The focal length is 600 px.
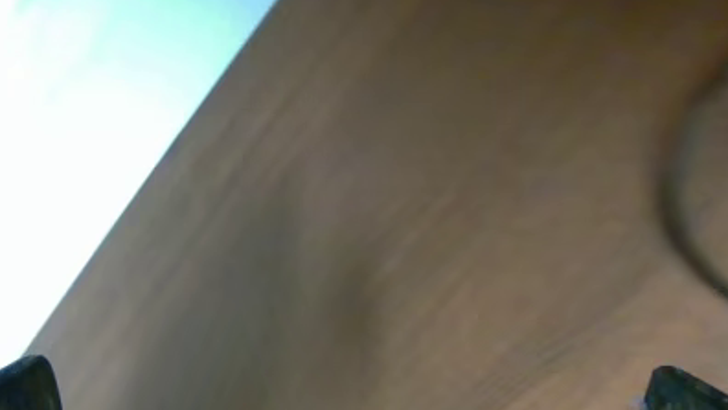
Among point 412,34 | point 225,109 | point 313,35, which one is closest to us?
point 412,34

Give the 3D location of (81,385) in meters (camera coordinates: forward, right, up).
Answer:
(0.582, -0.274, -0.174)

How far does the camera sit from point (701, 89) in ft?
1.178

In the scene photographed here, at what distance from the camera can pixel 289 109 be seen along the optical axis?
537 millimetres

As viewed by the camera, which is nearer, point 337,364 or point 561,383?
point 561,383

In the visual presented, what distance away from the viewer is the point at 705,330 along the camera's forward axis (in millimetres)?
327

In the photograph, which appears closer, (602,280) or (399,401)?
(602,280)

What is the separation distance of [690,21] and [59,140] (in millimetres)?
516

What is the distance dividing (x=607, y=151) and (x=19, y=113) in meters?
0.468

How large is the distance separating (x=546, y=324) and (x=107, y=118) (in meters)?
0.426

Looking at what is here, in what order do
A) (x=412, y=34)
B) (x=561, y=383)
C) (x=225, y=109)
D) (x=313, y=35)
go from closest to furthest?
(x=561, y=383), (x=412, y=34), (x=313, y=35), (x=225, y=109)

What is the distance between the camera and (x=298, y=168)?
1.679 feet

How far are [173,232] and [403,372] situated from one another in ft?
0.911

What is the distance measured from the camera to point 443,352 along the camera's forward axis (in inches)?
15.78

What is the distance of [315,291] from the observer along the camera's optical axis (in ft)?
1.534

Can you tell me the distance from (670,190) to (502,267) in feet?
0.363

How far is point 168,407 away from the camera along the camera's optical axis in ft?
1.691

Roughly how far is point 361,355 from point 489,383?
96mm

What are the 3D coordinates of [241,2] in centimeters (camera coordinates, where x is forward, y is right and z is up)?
(55.9, -11.7, 19.4)

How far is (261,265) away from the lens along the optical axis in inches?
19.81

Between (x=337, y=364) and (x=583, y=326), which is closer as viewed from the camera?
(x=583, y=326)

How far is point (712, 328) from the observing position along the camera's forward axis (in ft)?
1.070

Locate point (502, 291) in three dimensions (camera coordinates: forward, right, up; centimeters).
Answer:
(39.0, 8.9, -5.5)
